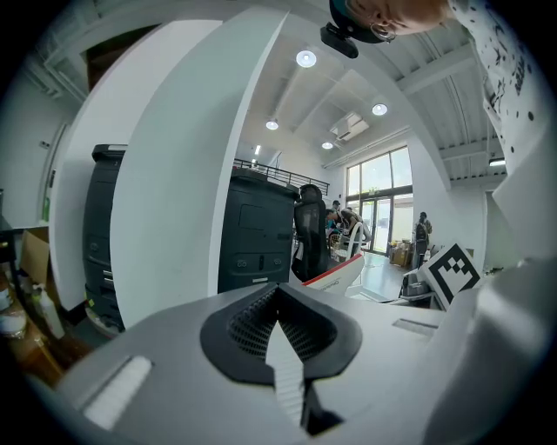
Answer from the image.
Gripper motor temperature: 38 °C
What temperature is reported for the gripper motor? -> The gripper motor temperature is reported as 38 °C.
Tell me the distance from the camera to the spot located at [334, 273]. -> Approx. 0.20 m.
Depth estimate for the spot at [385, 181], please. -> Approx. 4.23 m.
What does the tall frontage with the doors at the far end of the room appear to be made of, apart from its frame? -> Clear glass
Less than 2 m from the camera: is that where the spot at [286, 133] is? -> No.
How far away does the spot at [271, 99] sit from the point where this was shot? -> Approx. 3.98 m.
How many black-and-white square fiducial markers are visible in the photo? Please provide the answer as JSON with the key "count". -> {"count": 1}
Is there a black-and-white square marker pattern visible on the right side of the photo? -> Yes, a black-and-white square marker pattern is visible on the right side.
